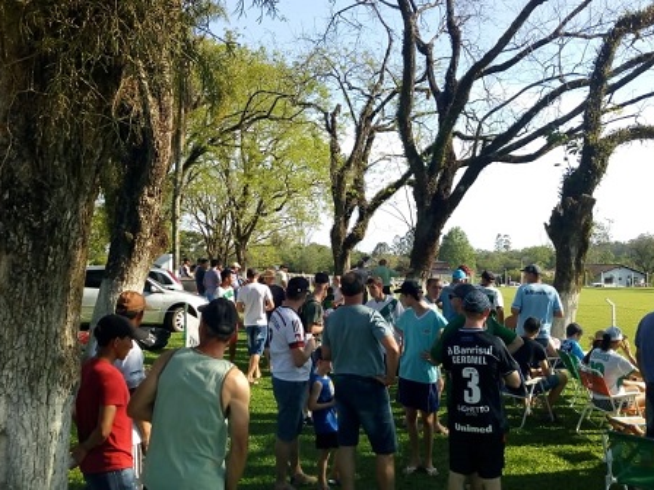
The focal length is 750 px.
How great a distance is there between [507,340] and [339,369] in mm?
1358

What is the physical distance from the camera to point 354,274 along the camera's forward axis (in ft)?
19.7

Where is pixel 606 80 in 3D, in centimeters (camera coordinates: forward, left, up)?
(1258, -463, 272)

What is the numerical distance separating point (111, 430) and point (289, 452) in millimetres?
2885

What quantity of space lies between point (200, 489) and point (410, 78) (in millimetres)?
9517

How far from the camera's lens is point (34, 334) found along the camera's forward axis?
3391mm

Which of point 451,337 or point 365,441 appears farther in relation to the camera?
point 365,441

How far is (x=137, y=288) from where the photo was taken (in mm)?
8991

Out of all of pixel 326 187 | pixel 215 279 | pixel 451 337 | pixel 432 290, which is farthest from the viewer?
pixel 326 187

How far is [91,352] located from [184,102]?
9.33 ft

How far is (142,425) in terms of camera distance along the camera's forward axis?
4605 mm

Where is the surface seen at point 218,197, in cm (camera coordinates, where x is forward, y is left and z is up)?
(4104, 601, 262)

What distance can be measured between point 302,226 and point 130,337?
38517mm

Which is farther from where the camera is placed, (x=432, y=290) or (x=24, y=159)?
(x=432, y=290)

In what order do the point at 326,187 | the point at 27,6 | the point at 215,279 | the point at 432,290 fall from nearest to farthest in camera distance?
the point at 27,6
the point at 432,290
the point at 215,279
the point at 326,187

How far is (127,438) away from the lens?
3.99 m

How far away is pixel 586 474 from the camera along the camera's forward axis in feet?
24.3

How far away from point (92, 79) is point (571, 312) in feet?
40.2

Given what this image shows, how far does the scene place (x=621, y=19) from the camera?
42.9 ft

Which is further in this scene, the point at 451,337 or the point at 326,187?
the point at 326,187

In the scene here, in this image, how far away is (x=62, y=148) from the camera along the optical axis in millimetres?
3407

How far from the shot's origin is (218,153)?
3045 centimetres

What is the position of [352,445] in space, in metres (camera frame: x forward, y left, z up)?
(5.94, -0.20, -1.59)
